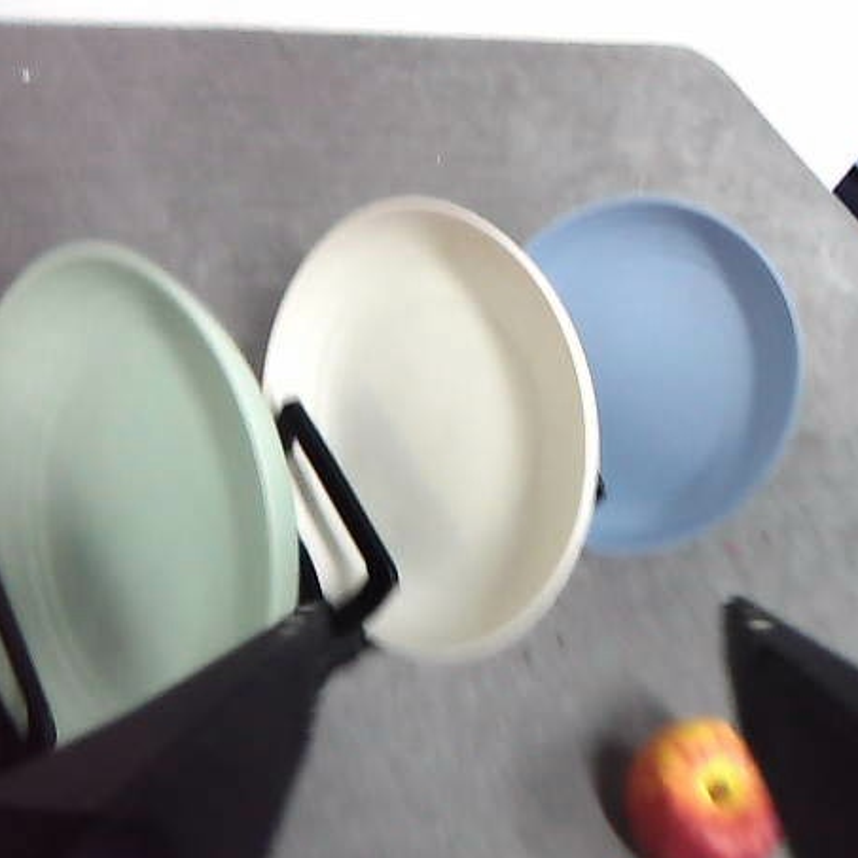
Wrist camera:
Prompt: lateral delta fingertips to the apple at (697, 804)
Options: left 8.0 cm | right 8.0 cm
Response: right 8.0 cm

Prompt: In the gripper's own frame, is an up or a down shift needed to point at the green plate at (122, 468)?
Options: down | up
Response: down

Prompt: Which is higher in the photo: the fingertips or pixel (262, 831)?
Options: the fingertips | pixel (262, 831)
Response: the fingertips

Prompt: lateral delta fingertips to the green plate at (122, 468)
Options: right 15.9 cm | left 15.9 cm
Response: left 15.9 cm

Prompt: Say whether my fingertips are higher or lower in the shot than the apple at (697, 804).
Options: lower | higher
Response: higher

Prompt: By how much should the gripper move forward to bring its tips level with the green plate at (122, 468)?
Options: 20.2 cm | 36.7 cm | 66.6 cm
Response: 20.2 cm

